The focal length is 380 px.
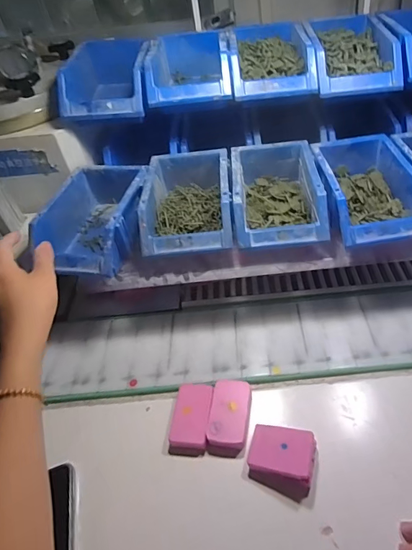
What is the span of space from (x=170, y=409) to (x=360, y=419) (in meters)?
0.232

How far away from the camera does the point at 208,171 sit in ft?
1.957

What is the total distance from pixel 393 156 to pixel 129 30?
2.337ft

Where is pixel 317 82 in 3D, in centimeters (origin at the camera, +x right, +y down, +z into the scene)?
(16.0, -27.8, 49.4)

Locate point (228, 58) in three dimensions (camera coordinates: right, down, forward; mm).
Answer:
(31, -313, 499)

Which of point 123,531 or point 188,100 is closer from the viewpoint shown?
point 123,531

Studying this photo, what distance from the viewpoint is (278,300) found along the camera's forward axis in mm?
595

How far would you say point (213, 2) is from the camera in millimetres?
799

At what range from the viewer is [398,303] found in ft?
1.829

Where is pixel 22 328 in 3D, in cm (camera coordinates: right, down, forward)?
(-17.7, 4.5, 40.9)

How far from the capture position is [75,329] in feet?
2.040

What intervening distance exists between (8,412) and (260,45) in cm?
56.0

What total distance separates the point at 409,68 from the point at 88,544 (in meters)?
0.682

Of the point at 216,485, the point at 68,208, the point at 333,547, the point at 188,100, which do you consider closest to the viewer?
the point at 333,547

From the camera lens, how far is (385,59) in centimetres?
49.8

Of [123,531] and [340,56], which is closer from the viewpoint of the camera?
[123,531]

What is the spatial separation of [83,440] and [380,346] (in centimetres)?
38.6

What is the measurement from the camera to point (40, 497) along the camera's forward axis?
366mm

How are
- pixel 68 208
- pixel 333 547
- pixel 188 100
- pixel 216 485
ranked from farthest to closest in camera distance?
pixel 68 208 > pixel 188 100 > pixel 216 485 > pixel 333 547

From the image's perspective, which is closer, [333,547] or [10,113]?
[333,547]

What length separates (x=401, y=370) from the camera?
49.7cm

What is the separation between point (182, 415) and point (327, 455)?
17.2cm

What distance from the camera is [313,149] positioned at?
1.772ft
